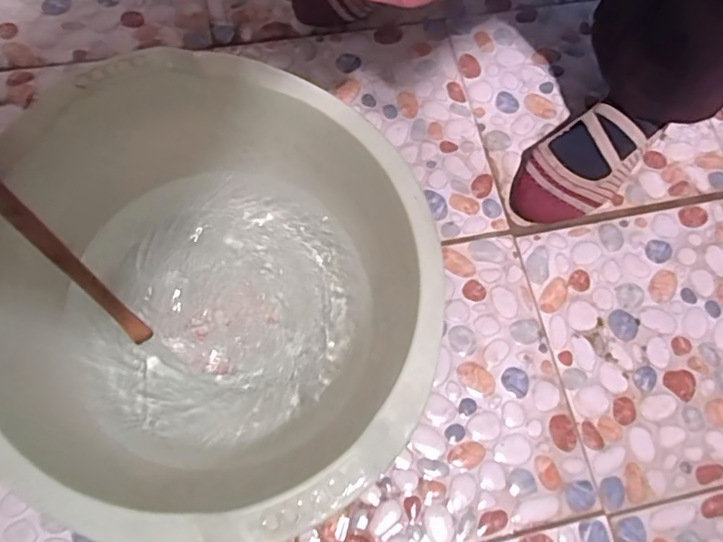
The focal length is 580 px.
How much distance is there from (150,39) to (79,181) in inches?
10.41

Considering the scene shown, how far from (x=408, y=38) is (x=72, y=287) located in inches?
19.81

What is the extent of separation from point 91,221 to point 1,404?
208 millimetres

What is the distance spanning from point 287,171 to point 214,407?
25.0 centimetres

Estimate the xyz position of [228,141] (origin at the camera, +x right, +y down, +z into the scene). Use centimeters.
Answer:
(-13.8, -13.6, 60.0)

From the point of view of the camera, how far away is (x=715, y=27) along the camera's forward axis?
1.576ft

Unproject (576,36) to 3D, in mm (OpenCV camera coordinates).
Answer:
(287, -314, 771)

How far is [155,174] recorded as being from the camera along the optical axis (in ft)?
1.975

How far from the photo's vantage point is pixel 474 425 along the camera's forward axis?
24.10 inches

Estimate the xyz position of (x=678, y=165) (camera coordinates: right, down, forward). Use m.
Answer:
(0.398, -0.133, 0.733)

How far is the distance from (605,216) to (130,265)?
0.549 meters

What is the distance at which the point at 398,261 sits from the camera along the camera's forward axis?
519 millimetres

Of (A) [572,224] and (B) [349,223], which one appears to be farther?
(A) [572,224]

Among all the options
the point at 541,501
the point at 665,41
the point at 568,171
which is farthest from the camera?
the point at 568,171

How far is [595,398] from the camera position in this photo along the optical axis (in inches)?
24.92

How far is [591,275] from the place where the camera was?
2.221 ft

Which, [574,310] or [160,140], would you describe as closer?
[160,140]

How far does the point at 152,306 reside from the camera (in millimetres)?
600

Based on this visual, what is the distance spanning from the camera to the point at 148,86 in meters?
0.503

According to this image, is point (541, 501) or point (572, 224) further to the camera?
point (572, 224)

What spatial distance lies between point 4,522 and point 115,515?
0.226m

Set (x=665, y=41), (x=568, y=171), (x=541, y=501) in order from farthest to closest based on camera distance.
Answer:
(x=568, y=171) → (x=541, y=501) → (x=665, y=41)

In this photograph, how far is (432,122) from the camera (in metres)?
0.713
